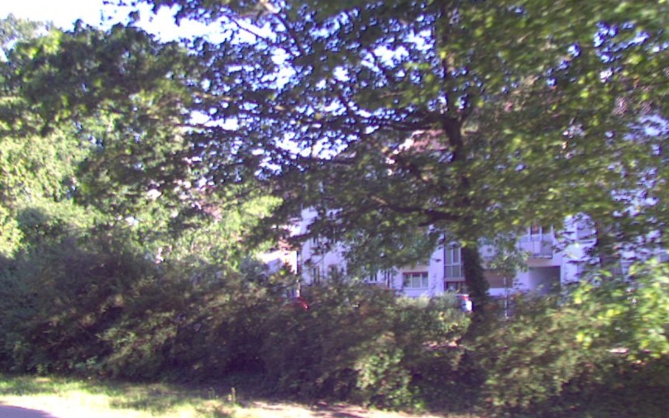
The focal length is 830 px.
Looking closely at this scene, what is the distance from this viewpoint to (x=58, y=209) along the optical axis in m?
61.0

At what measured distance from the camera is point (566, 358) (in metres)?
8.43

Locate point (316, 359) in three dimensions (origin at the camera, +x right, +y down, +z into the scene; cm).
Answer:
(-23, 185, 1022)

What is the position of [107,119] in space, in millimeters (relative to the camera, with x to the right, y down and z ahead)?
(-3538, -1344, 12919)

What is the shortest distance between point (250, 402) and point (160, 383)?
2.17m

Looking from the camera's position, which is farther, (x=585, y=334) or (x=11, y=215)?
(x=11, y=215)

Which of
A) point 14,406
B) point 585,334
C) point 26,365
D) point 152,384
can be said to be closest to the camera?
point 585,334

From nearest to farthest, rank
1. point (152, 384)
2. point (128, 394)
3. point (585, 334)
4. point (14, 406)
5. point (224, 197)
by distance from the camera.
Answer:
point (585, 334), point (14, 406), point (128, 394), point (152, 384), point (224, 197)

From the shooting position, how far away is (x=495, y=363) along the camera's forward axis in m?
9.29

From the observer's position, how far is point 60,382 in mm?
11554

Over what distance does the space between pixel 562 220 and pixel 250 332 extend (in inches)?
188

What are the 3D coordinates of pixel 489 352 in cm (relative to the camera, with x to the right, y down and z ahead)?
(169, 152, 894)

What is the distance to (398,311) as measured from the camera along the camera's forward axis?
9434 millimetres

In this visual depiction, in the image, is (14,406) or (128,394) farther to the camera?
(128,394)

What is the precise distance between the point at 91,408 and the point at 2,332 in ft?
21.3

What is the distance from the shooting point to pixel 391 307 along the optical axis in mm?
9697

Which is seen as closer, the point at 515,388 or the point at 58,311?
the point at 515,388

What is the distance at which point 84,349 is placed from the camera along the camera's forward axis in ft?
44.3

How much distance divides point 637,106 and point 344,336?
20.3ft

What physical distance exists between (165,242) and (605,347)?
24.5 feet

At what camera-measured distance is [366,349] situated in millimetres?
9235

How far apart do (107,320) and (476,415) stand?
715 cm

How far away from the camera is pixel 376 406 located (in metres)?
8.80
